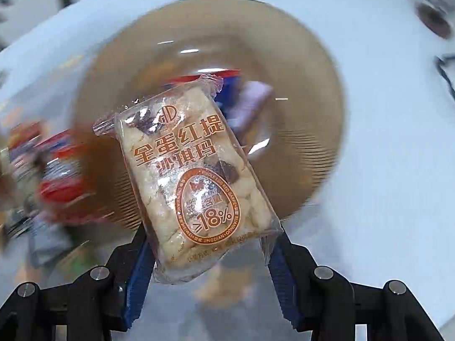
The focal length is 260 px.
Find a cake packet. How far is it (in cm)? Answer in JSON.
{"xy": [203, 201], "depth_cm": 9.8}
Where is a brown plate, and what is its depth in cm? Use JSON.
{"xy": [205, 33], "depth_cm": 29.6}
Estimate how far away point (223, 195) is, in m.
0.099
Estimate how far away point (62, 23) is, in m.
0.435
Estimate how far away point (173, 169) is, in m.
0.104
